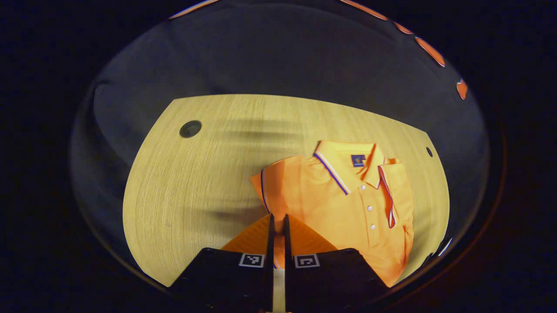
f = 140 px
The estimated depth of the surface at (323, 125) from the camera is 31.9 centimeters.
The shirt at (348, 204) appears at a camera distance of 20.8 centimeters.
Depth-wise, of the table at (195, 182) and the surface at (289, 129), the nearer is the table at (195, 182).
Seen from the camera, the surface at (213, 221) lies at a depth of 18.2 centimeters.
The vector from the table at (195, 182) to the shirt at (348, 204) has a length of 27.2 centimeters.
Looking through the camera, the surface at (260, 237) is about 9.6 centimeters away.
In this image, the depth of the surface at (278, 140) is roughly 28.2 centimeters.
